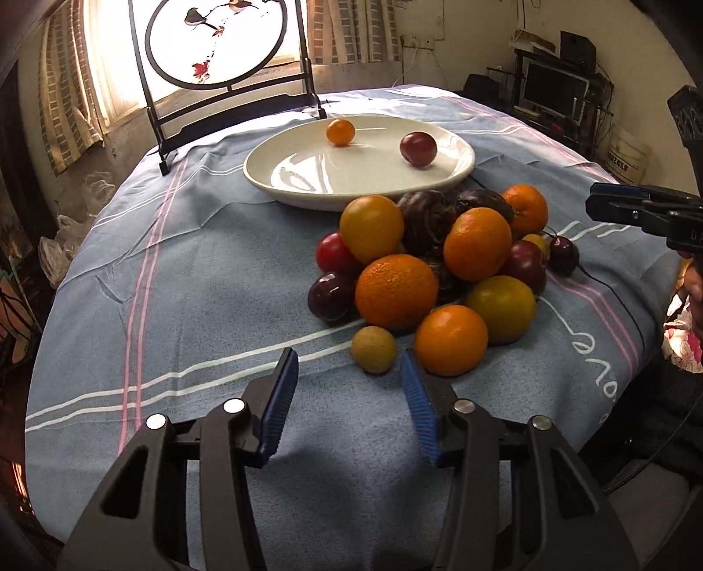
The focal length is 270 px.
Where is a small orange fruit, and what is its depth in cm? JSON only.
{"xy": [452, 336], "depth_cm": 11.2}
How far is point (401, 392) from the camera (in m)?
0.12
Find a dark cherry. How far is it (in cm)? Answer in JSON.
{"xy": [330, 296], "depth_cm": 14.7}
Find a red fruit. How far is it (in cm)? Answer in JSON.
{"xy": [418, 147], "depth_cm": 25.2}
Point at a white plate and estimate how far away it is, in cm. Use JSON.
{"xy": [296, 165], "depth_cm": 30.1}
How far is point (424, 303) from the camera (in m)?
0.13
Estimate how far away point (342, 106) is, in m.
0.56
